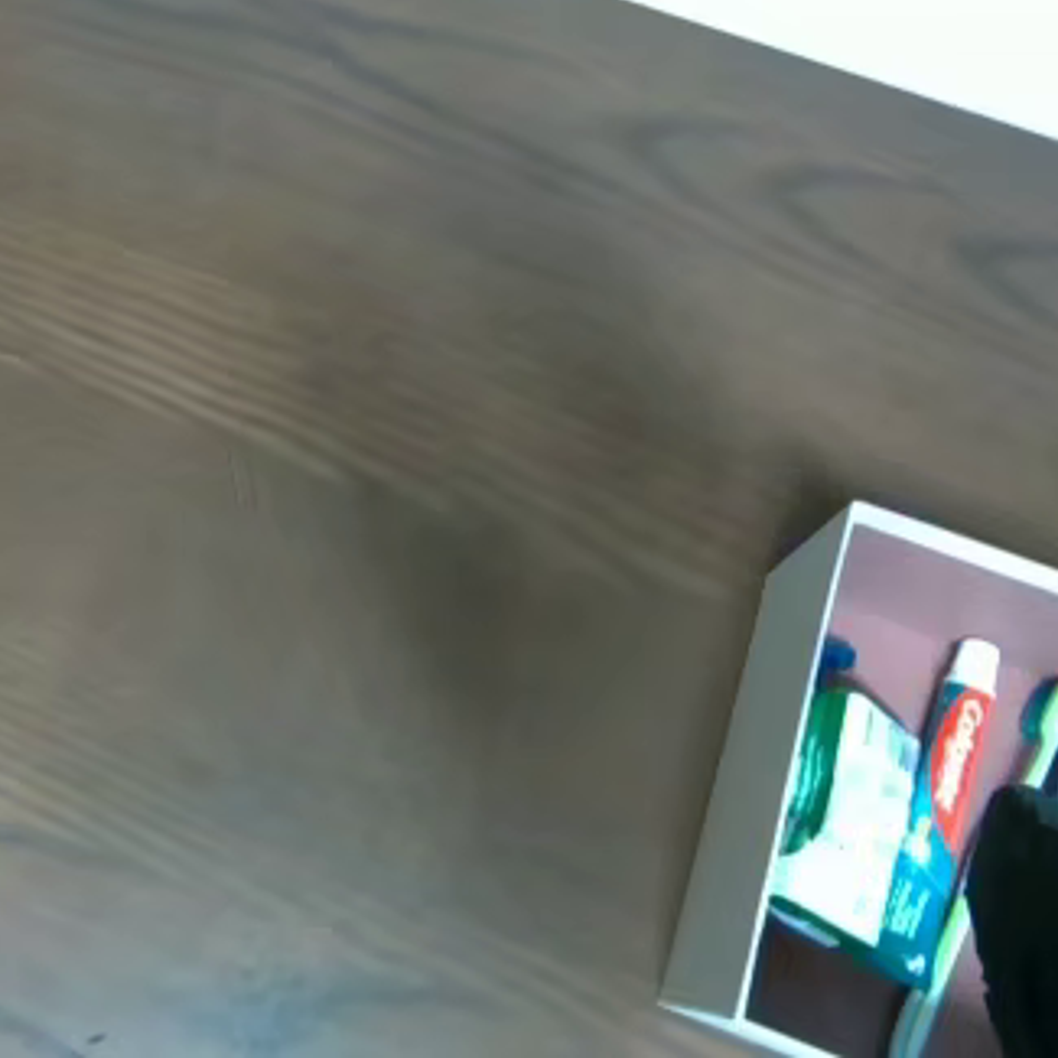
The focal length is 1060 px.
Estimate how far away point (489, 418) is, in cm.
50.4
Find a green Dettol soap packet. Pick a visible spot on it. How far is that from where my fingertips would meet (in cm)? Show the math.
Where the fingertips would meet: at (432, 848), depth ≈ 9.5 cm
Green Dettol soap packet: at (861, 750), depth ≈ 40.8 cm
Forward = object depth − fingertip depth = 40.8 − 9.5 = 31.3 cm
Right of the fingertips ≈ 16.3 cm
Down from the fingertips ≈ 7.3 cm
Total distance = √(forward² + right² + down²) = √(31.3² + 16.3² + 7.3²) = 36.0 cm
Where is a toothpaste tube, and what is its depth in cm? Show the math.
Location: (932, 851)
Opposite edges: (896, 979), (986, 642)
Apparent span = √((986 − 896)² + (979 − 642)²) = 349 px
True span ≈ 14.6 cm
Depth = focal length × true span / apparent span = 1060 × 14.6 / 349 = 44.3 cm
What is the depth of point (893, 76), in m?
0.613
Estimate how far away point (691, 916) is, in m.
0.407
